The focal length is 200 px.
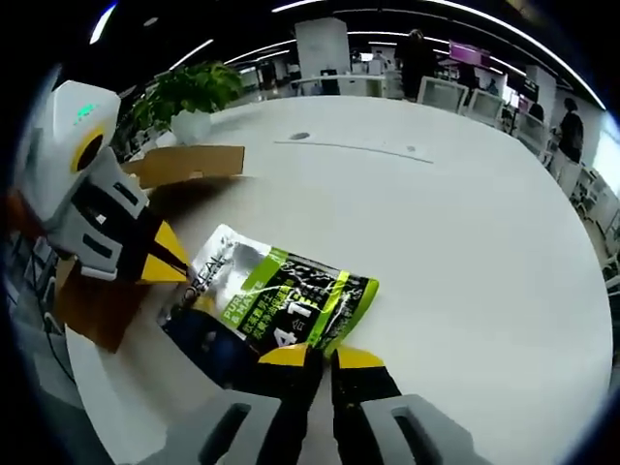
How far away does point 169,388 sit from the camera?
9.9 centimetres

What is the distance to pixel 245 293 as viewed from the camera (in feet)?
0.485

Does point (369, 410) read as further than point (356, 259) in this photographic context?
No

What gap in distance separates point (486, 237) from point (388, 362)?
0.533ft

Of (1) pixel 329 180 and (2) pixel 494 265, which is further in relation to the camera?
(1) pixel 329 180

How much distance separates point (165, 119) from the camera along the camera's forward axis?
35.4 centimetres

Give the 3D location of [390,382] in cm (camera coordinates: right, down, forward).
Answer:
(2.7, 5.1, 6.3)

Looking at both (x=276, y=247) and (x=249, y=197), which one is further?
(x=249, y=197)

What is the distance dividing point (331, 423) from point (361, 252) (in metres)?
0.131

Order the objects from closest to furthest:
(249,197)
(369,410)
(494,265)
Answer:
(369,410) → (494,265) → (249,197)

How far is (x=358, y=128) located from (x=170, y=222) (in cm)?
39.1

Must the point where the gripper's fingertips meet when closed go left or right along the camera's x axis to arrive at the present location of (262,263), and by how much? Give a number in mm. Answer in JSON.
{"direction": "left", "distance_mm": 59}

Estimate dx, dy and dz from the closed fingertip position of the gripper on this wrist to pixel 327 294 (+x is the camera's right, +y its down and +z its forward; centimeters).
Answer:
(-0.5, -2.3, 1.4)

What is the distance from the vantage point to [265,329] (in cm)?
12.9

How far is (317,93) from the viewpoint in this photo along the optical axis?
3.490m

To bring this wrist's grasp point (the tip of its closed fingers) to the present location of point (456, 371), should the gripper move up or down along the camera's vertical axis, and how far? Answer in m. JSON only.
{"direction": "down", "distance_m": 0.026}

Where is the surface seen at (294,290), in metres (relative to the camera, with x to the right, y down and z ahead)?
(-0.018, 0.030, 0.146)

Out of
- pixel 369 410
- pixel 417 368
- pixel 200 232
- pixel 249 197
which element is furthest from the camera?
pixel 249 197

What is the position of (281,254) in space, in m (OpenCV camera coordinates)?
(-0.032, 0.005, 0.171)

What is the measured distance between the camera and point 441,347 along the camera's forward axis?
0.109 meters

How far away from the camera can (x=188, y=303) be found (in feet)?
0.480

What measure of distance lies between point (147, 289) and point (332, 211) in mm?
220

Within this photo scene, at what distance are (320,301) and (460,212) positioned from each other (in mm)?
181

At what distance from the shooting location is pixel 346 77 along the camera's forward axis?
2.140 meters

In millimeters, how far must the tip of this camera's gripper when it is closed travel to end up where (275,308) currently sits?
45

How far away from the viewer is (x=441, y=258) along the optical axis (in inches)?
6.06

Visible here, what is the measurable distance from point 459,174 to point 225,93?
63.8 centimetres
